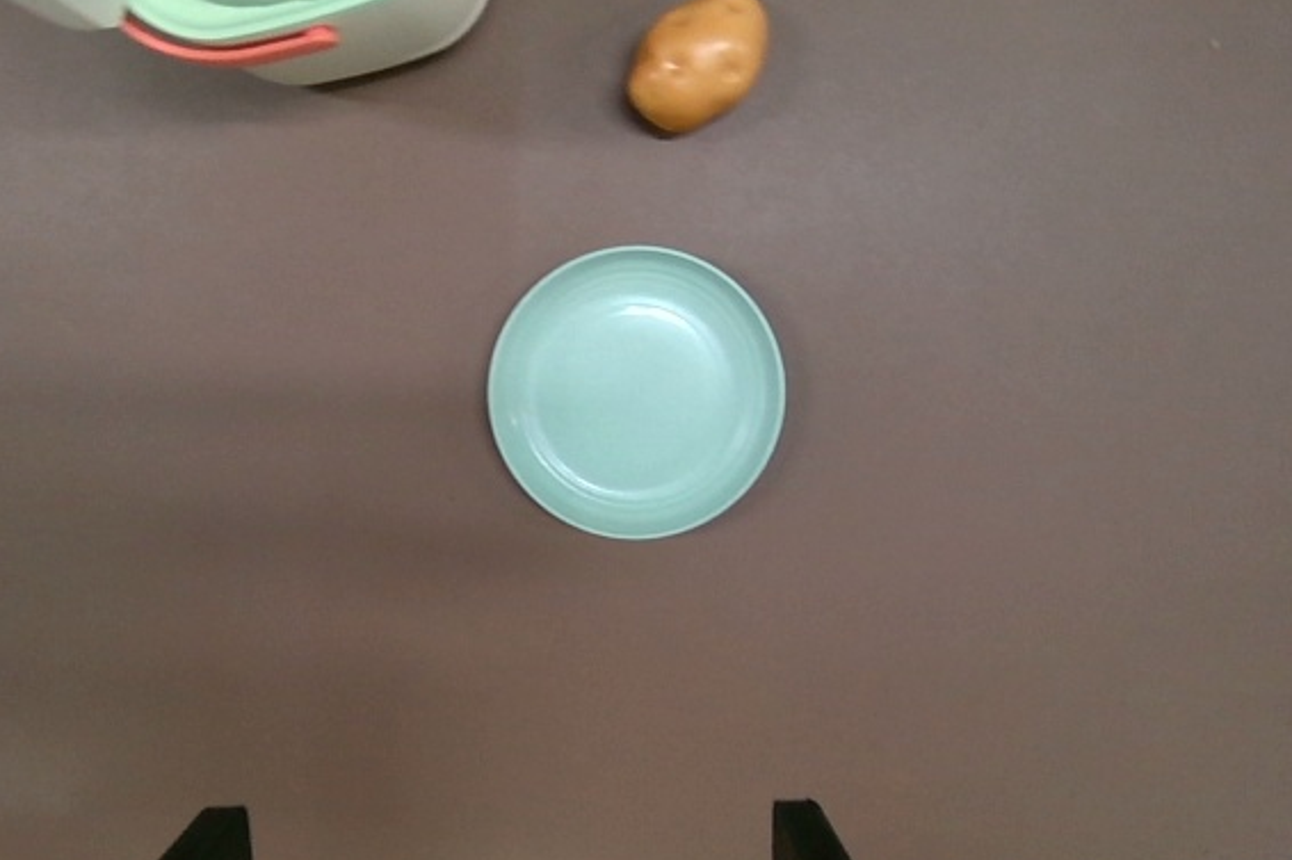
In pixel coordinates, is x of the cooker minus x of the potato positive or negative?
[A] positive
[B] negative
[B]
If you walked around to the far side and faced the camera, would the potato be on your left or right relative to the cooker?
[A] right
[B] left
[B]
